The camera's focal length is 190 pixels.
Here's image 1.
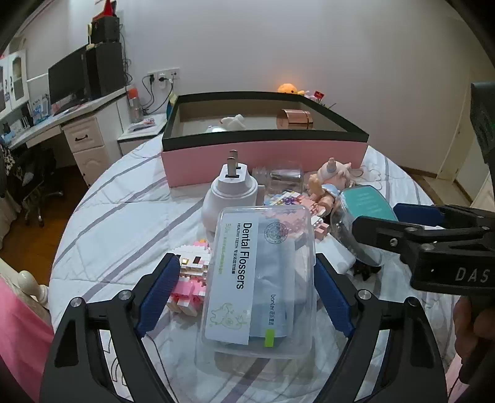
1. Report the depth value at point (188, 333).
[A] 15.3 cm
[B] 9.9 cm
B
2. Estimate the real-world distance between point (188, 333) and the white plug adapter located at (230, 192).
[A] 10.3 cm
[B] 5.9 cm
A
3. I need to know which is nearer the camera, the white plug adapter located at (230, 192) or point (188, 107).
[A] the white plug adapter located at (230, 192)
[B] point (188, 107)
A
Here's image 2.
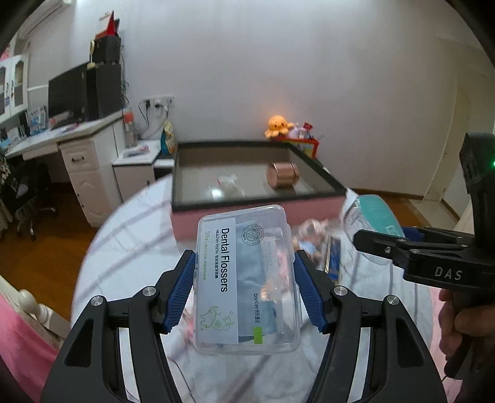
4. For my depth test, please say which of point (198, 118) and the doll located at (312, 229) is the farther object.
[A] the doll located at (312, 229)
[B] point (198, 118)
B
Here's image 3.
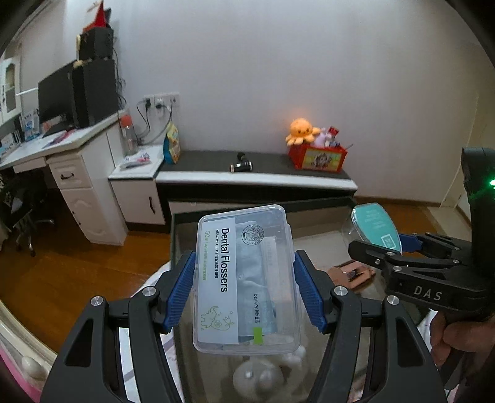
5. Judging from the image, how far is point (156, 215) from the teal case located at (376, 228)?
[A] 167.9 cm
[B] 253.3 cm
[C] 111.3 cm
C
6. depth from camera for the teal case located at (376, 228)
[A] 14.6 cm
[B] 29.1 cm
A
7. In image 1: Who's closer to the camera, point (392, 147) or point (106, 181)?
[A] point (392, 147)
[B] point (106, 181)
B
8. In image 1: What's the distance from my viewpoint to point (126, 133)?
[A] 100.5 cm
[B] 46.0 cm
A
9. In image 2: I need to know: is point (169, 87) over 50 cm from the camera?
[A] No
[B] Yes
B
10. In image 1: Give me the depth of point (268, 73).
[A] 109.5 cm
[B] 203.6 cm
A
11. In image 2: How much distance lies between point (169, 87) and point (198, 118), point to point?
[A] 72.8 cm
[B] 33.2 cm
B
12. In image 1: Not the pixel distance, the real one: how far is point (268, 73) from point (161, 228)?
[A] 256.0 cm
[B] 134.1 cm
B
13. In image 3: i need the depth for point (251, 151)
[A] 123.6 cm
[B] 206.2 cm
A
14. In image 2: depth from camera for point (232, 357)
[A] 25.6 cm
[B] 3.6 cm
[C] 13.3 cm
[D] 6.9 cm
C
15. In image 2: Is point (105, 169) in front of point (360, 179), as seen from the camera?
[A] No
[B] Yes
B
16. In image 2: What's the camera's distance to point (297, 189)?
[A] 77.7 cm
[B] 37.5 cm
B
